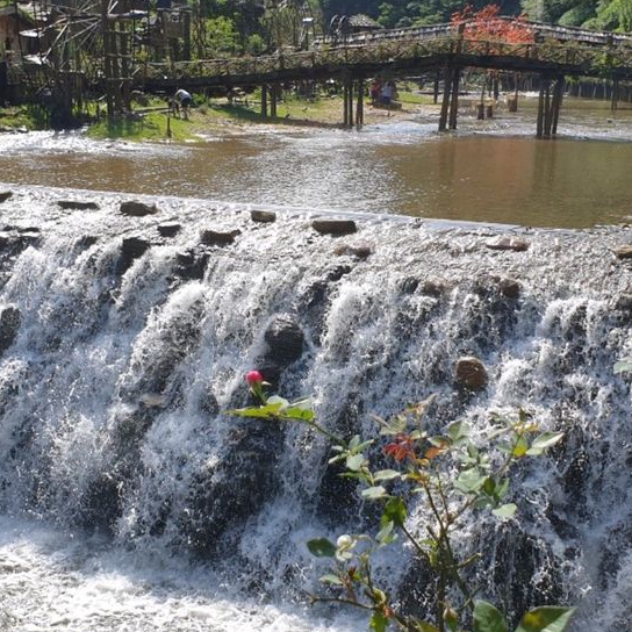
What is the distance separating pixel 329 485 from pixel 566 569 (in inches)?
82.1

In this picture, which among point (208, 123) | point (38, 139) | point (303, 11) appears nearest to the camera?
point (38, 139)

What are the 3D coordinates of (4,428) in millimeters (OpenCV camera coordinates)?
(-3104, 1115, 9121)

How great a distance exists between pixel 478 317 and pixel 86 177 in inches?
345

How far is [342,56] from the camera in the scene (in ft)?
82.0

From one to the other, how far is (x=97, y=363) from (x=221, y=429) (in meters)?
1.69

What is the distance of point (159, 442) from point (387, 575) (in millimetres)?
2531

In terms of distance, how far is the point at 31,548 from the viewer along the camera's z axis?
790cm

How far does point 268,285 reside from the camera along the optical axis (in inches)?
363

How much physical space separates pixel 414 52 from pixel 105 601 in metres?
20.1

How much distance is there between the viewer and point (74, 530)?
824 cm

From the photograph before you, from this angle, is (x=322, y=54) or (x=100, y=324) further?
(x=322, y=54)

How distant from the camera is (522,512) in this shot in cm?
714

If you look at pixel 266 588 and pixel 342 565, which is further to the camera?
pixel 266 588

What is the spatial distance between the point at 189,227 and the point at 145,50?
22.6m

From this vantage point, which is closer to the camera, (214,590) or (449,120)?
(214,590)

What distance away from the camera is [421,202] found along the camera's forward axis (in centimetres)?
1288

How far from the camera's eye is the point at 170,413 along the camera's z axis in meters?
8.75

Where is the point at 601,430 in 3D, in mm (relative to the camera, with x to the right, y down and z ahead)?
(2305, 925, 7439)

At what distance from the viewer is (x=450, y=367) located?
819 centimetres

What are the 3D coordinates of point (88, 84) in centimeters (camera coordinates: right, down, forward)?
(-569, -581, 2294)

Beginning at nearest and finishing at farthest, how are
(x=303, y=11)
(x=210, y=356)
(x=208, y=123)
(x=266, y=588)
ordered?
(x=266, y=588) < (x=210, y=356) < (x=208, y=123) < (x=303, y=11)

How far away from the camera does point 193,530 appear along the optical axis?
795cm
